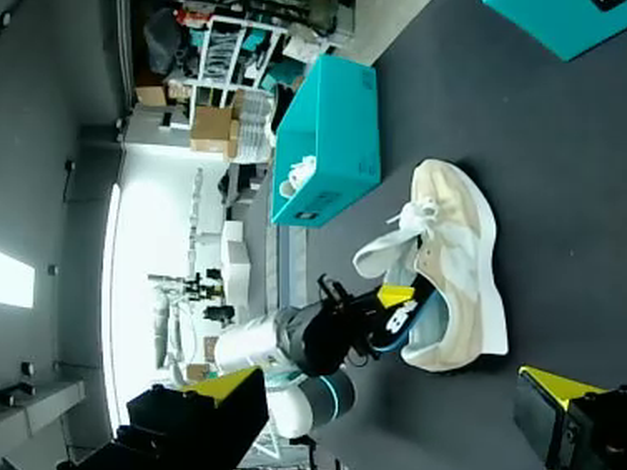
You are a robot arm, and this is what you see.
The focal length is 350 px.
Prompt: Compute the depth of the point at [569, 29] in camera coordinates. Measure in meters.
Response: 0.24

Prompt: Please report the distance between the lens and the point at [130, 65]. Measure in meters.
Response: 3.98

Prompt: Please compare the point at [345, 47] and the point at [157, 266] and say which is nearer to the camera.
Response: point at [345, 47]

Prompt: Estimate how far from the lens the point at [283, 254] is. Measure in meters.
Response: 1.46

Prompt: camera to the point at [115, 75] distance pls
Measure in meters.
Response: 3.91

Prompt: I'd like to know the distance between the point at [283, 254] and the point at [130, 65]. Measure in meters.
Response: 4.30

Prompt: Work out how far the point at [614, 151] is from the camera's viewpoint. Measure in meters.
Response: 0.24

